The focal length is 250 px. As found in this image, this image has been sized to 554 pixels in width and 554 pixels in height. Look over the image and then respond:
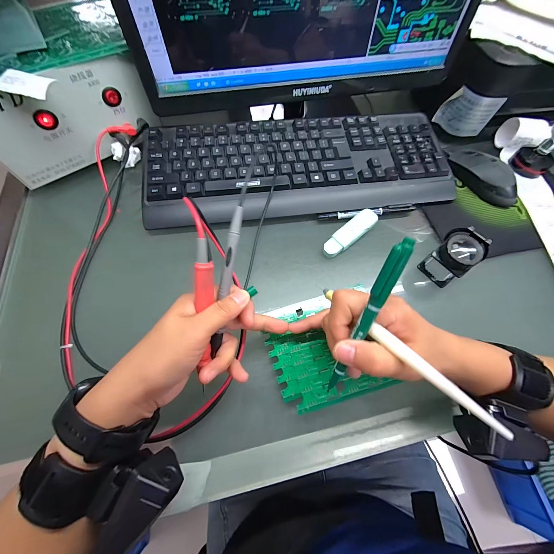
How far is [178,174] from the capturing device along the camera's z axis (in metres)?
0.34

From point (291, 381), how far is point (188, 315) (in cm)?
12.3

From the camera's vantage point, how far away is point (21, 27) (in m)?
0.26

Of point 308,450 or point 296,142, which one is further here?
point 296,142

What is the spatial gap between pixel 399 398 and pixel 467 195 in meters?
0.33

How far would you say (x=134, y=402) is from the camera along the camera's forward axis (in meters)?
0.17

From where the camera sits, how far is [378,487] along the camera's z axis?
391mm

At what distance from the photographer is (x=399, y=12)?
310 mm

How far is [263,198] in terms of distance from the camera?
1.093ft

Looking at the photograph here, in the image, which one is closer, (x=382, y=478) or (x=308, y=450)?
(x=308, y=450)

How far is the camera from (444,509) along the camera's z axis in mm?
392

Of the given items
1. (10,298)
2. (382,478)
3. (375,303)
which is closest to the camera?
(375,303)

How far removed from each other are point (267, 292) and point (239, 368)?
0.10m

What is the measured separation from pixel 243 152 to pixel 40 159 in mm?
263

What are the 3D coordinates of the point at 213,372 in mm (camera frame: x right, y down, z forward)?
(-52, 77, 202)

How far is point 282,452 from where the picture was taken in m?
0.24

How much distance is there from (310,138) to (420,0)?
0.20m

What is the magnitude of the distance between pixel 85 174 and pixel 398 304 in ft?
1.59

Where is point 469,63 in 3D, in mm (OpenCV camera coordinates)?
(279, -310, 358)

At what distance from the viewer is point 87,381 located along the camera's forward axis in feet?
0.63

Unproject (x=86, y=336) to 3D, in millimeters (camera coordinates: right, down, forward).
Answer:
(-209, 65, 274)

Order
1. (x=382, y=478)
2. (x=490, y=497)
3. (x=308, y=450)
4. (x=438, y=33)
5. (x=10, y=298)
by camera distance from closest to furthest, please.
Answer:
(x=308, y=450)
(x=10, y=298)
(x=438, y=33)
(x=382, y=478)
(x=490, y=497)

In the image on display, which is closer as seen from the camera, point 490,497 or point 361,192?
point 361,192
